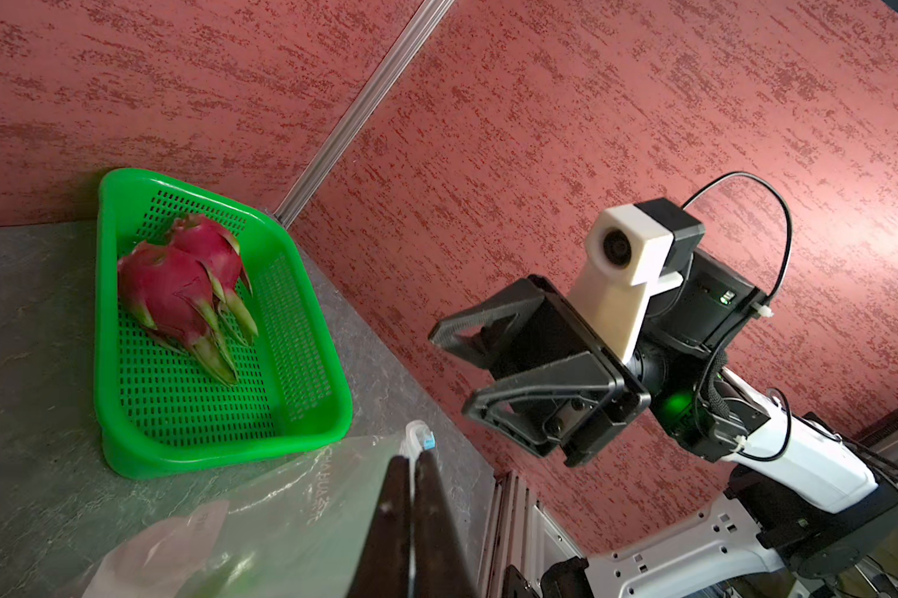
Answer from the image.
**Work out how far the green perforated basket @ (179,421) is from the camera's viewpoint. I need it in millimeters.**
Its depth is about 426 mm.

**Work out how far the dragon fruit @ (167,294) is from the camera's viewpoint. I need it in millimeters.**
Its depth is about 437 mm.

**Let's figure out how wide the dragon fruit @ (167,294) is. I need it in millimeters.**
Approximately 86 mm.

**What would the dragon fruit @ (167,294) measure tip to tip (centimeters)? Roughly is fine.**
It measures roughly 17 cm.

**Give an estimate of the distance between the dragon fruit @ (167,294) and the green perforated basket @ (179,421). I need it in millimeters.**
Around 129 mm.

